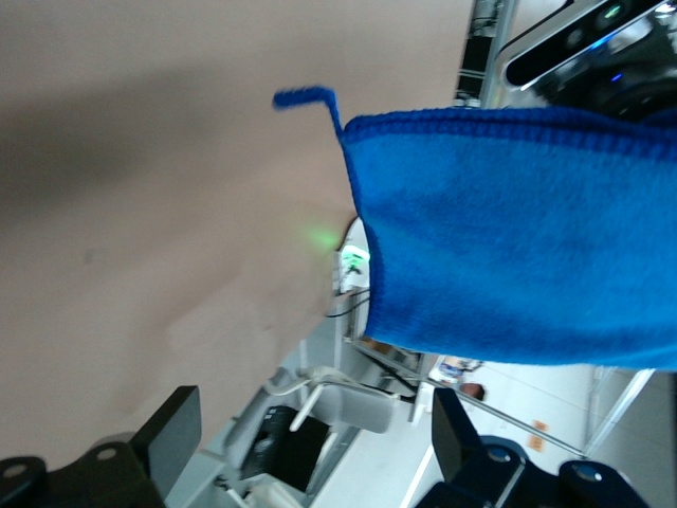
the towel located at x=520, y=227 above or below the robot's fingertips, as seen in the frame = Above
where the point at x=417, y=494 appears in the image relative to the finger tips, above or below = Below
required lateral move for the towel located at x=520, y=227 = Right
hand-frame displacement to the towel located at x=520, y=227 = Right 0.084 m, up 0.075 m, forward 0.010 m
